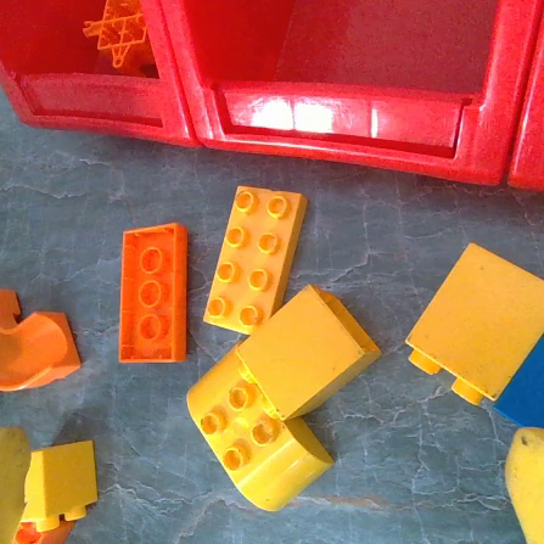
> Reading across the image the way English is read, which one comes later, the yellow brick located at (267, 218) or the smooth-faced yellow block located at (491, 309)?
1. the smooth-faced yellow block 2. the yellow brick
1. the smooth-faced yellow block
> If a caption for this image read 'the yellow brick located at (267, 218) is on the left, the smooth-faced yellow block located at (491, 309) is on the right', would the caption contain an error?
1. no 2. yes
1. no
